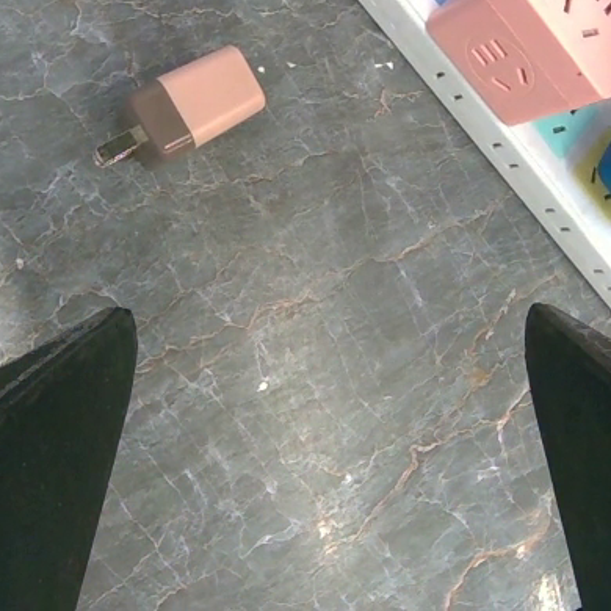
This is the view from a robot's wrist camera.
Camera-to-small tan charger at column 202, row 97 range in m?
about 0.233 m
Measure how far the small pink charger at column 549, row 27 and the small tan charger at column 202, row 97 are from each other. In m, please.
about 0.121 m
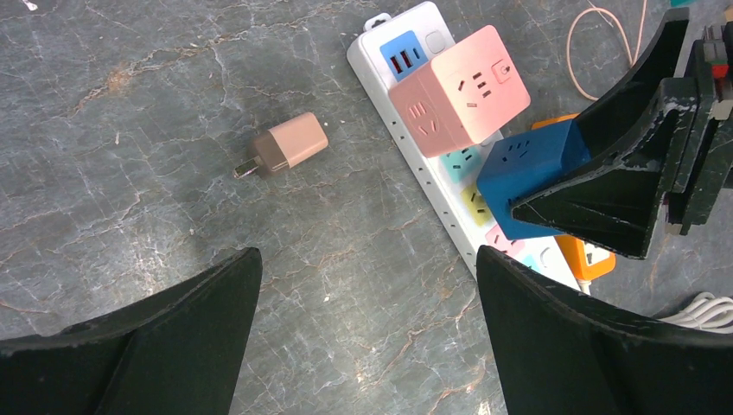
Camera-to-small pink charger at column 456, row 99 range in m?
about 0.225 m
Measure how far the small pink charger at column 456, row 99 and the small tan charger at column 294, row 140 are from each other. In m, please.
about 0.103 m
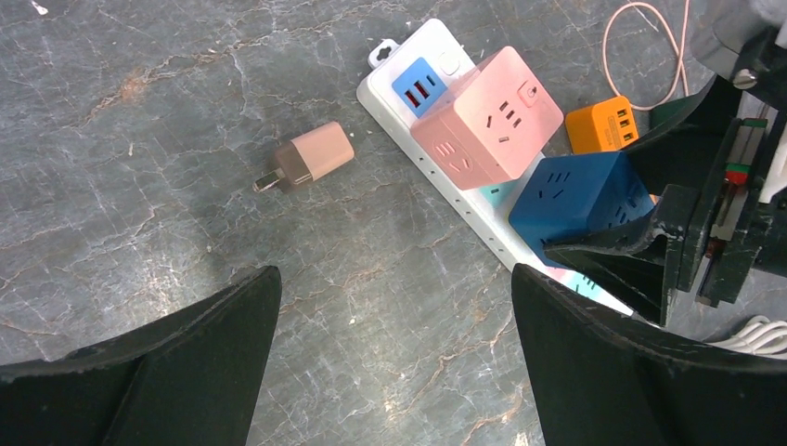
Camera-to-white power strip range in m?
about 0.294 m
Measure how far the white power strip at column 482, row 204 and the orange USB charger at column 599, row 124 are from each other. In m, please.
about 0.140 m
